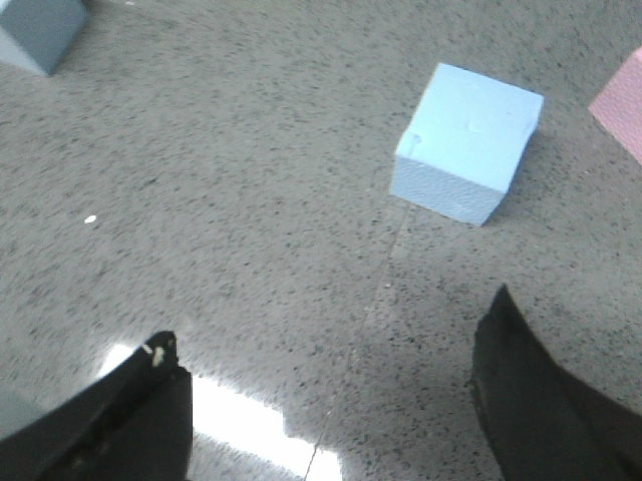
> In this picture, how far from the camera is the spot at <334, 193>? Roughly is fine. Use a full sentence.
Relative to the camera, the spot at <334, 193> sits at a depth of 32 centimeters.
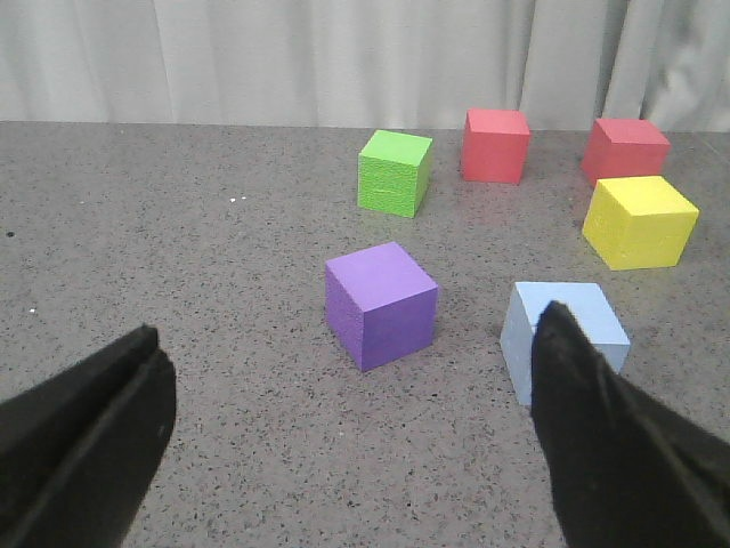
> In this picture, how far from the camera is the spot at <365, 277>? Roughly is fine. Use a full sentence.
Relative to the camera, the spot at <365, 277> sits at a depth of 39 centimeters.
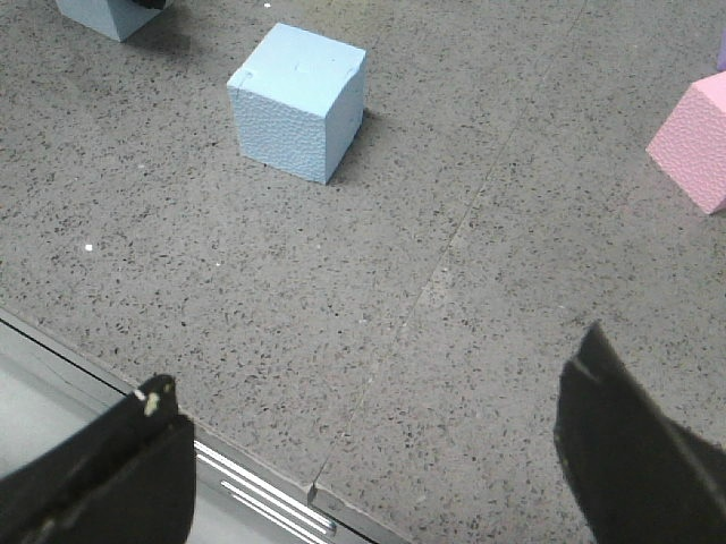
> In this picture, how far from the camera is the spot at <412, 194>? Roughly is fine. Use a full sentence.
Relative to the camera, the spot at <412, 194> sits at a depth of 35 centimeters.
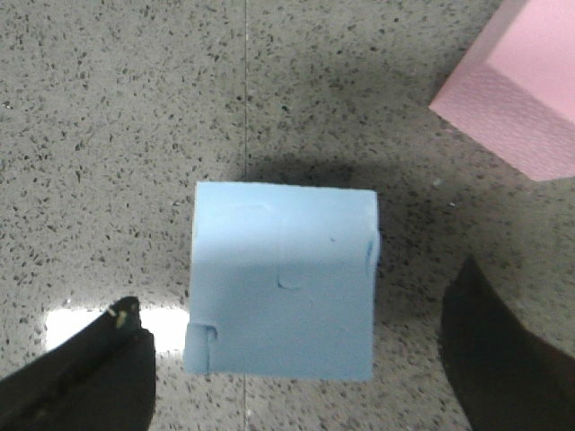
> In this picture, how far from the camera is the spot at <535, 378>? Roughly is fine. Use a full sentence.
Relative to the camera, the spot at <535, 378> sits at a depth of 7 centimeters.
